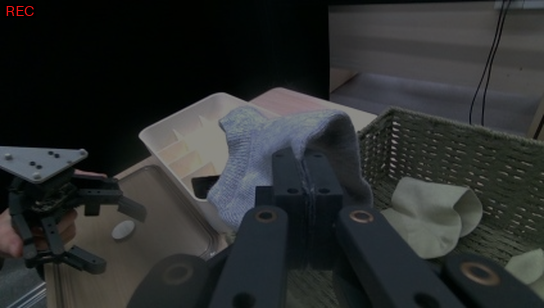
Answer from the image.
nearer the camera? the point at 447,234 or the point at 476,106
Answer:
The point at 447,234.
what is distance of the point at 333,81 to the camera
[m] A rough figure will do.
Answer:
~2.1 m.
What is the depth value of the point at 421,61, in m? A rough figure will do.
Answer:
~1.4 m.
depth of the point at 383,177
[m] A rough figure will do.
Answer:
~0.4 m.
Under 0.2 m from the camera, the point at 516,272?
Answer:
No.
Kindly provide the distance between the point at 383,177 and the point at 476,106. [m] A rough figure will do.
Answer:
~1.5 m.
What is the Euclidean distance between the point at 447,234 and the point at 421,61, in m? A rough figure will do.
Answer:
~1.4 m.
